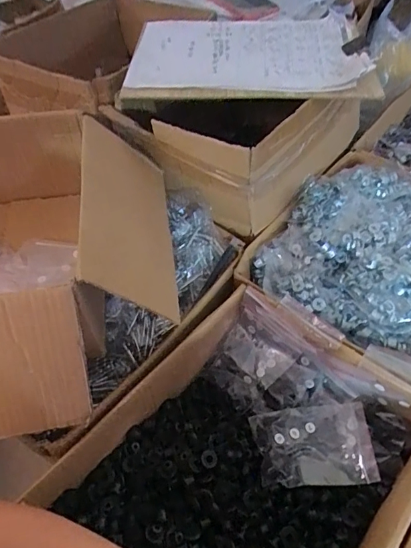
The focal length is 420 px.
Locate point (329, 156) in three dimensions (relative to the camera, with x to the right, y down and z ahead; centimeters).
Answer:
(18.3, -17.3, 62.3)

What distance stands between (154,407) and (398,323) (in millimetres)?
283

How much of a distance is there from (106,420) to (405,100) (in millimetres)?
756

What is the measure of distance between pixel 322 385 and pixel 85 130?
0.40 metres

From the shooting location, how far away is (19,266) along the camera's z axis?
19.37 inches

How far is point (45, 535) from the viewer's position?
291 mm

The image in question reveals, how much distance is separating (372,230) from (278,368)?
0.704ft

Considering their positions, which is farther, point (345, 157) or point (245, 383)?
point (345, 157)

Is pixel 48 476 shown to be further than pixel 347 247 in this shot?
No

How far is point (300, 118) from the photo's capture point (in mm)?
517

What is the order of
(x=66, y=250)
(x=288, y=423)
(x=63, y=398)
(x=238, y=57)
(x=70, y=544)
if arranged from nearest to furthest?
(x=70, y=544) → (x=63, y=398) → (x=288, y=423) → (x=66, y=250) → (x=238, y=57)

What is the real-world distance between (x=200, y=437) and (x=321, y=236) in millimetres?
284

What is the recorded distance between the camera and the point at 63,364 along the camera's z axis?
13.90 inches

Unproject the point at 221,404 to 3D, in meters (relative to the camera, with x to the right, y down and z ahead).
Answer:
(0.019, 0.149, 0.482)

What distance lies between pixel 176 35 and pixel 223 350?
483mm

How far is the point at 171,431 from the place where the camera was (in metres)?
0.44

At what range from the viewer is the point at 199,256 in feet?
1.76

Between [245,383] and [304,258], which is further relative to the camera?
[304,258]

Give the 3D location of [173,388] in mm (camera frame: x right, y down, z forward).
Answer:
(-35, 126, 465)

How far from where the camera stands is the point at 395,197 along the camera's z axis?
57.3 cm

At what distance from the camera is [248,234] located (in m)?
0.56

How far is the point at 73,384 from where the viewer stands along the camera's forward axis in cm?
35.8

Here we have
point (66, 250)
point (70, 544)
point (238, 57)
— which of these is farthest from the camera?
point (238, 57)
